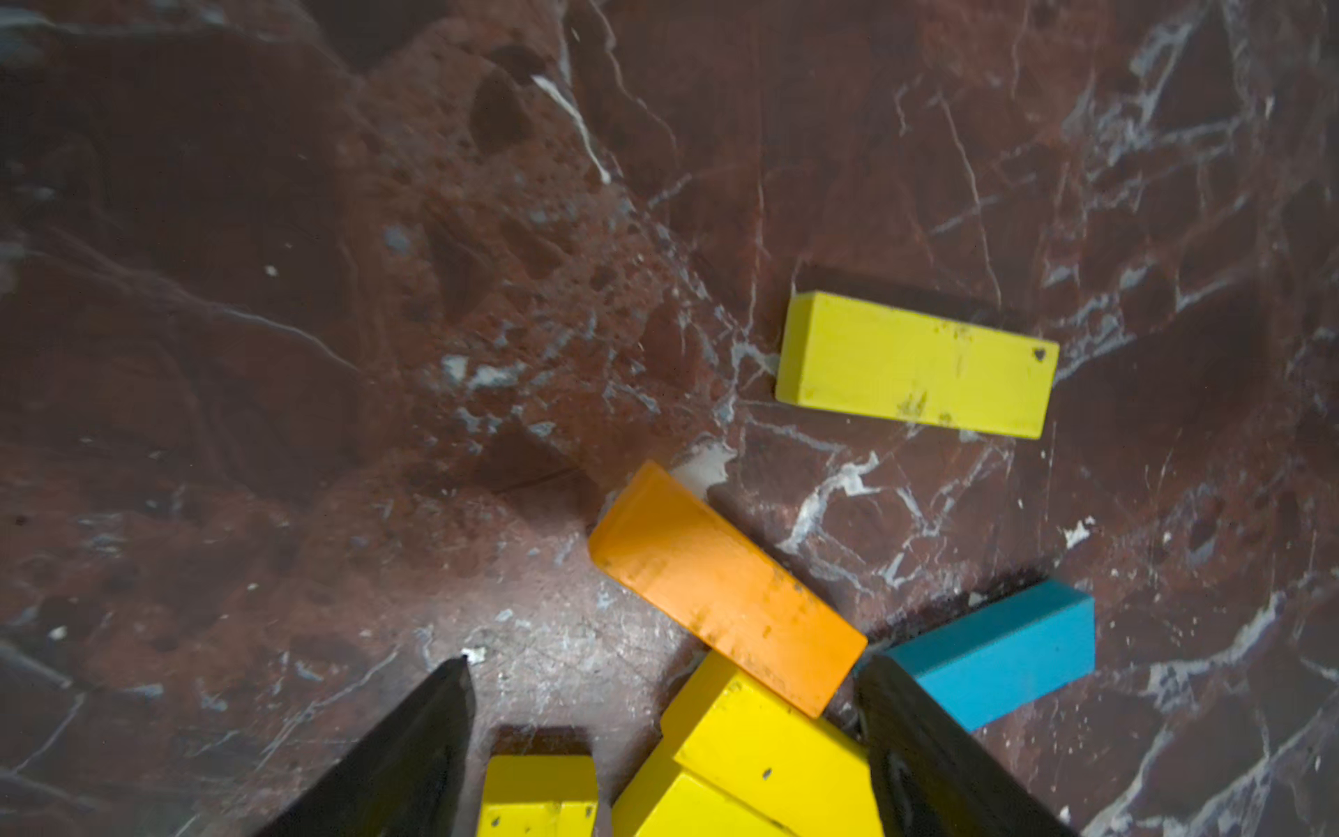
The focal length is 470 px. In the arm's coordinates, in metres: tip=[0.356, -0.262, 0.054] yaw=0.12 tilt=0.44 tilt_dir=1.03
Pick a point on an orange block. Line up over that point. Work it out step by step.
Orange block: pixel (667, 547)
Going straight down, the gripper lands at: (635, 605)
Error right in the image ≈ 0.009 m
Error up in the image ≈ 0.015 m
Image right, in the arm's axes = (cos(yaw), sin(yaw)) = (cos(0.12), sin(0.12)) = (0.993, 0.120)
Image up, in the arm's axes = (-sin(yaw), cos(yaw)) = (-0.120, 0.993)
Move = error right * image right + error up * image up = 0.009 * (0.993, 0.120) + 0.015 * (-0.120, 0.993) = (0.007, 0.016) m
Goal = tip + move = (0.356, -0.262) + (0.007, 0.016) = (0.363, -0.246) m
Distance to move = sqrt(0.007^2 + 0.016^2) = 0.017 m
Lined up before moving (within 0.02 m)? 0.017 < 0.02, so yes
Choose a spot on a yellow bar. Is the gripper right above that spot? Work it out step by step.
Yellow bar: pixel (872, 358)
Going straight down, the gripper lands at: (635, 605)
Error right in the image ≈ 0.068 m
Error up in the image ≈ 0.060 m
Image right, in the arm's axes = (cos(yaw), sin(yaw)) = (cos(0.12), sin(0.12)) = (0.993, 0.120)
Image up, in the arm's axes = (-sin(yaw), cos(yaw)) = (-0.120, 0.993)
Move = error right * image right + error up * image up = 0.068 * (0.993, 0.120) + 0.060 * (-0.120, 0.993) = (0.060, 0.068) m
Goal = tip + move = (0.356, -0.262) + (0.060, 0.068) = (0.416, -0.194) m
Distance to move = sqrt(0.060^2 + 0.068^2) = 0.091 m
Lined up (within 0.02 m)? 0.091 >= 0.02, so no
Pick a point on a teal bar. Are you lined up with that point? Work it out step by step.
Teal bar: pixel (1015, 649)
Going straight down, the gripper lands at: (635, 605)
Error right in the image ≈ 0.132 m
Error up in the image ≈ -0.032 m
Image right, in the arm's axes = (cos(yaw), sin(yaw)) = (cos(0.12), sin(0.12)) = (0.993, 0.120)
Image up, in the arm's axes = (-sin(yaw), cos(yaw)) = (-0.120, 0.993)
Move = error right * image right + error up * image up = 0.132 * (0.993, 0.120) + (-0.032) * (-0.120, 0.993) = (0.135, -0.016) m
Goal = tip + move = (0.356, -0.262) + (0.135, -0.016) = (0.491, -0.278) m
Distance to move = sqrt(0.135^2 + (-0.016)^2) = 0.136 m
Lined up (within 0.02 m)? 0.136 >= 0.02, so no
